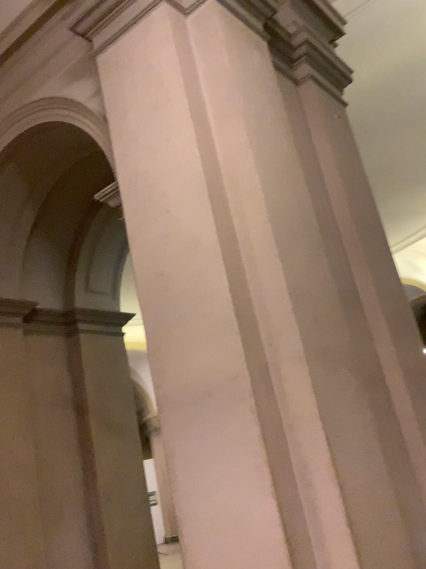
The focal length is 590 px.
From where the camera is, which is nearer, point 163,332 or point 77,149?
point 163,332

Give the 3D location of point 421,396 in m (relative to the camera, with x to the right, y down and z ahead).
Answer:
(1.19, 0.64, 3.39)

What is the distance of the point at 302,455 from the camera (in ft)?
7.91

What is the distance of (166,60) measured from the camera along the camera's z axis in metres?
2.98

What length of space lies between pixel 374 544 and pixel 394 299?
5.43 feet

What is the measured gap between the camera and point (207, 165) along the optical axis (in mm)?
2816

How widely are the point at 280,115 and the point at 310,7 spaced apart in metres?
1.62

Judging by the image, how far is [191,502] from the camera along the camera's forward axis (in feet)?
8.35

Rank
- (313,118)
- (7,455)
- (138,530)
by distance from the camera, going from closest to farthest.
1. (313,118)
2. (7,455)
3. (138,530)

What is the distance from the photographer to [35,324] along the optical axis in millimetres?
4805

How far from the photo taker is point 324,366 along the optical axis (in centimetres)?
259

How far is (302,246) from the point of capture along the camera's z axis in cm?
283

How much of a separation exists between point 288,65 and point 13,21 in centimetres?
199

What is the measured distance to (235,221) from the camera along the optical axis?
2767 millimetres

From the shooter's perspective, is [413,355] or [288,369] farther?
[413,355]

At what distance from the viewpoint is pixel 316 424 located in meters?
2.41

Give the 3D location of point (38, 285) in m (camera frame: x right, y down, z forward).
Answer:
(-1.46, 0.01, 4.99)

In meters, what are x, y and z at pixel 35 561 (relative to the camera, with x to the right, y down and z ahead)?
(-1.20, 1.87, 4.09)

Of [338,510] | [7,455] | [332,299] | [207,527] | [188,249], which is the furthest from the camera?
[7,455]

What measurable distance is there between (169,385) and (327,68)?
272cm

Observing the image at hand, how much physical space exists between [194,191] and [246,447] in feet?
3.83

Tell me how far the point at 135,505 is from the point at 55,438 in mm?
886

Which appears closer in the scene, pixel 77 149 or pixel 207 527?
pixel 207 527
